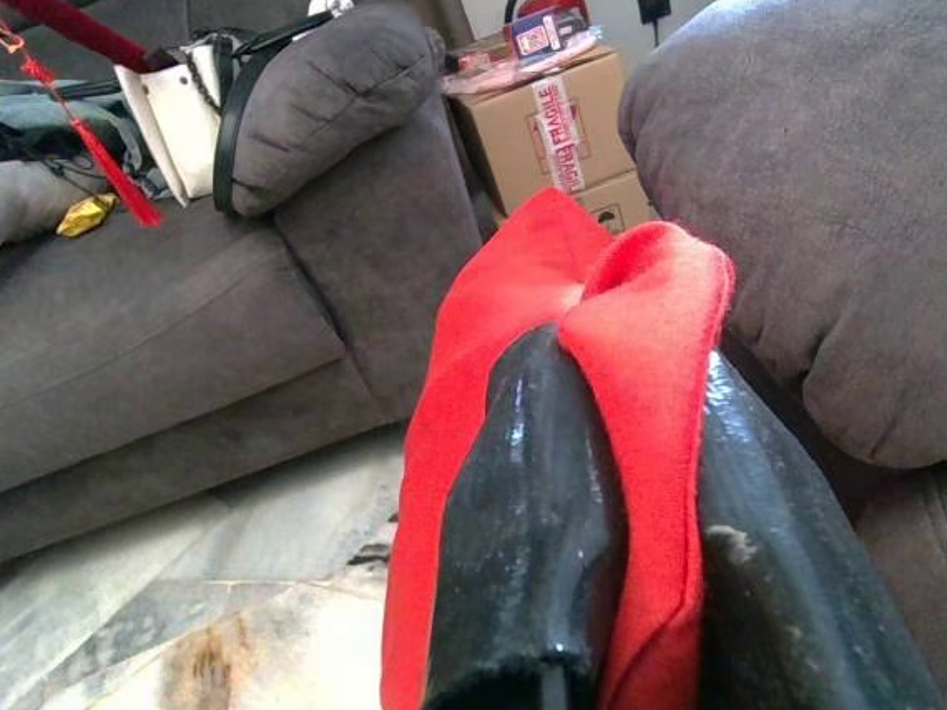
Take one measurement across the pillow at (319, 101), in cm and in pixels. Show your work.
Physical span ≈ 13.5 cm
Opposite edges: (285, 50), (351, 150)
Apparent span = √((351 - 285)² + (150 - 50)²) = 120 px
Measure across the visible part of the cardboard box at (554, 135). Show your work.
Physical span ≈ 16.1 cm
Opposite edges: (535, 81), (574, 191)
Apparent span = √((574 - 535)² + (191 - 81)²) = 117 px
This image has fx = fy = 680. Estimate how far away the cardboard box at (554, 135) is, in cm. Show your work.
Depth = focal length · physical span / apparent span = 680 · 16.1 / 117 = 93.6 cm
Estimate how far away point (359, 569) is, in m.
0.857
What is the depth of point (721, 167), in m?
0.264
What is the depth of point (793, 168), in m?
0.241
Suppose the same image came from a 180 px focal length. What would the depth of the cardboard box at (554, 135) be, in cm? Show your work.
Depth = focal length · physical span / apparent span = 180 · 16.1 / 117 = 24.8 cm
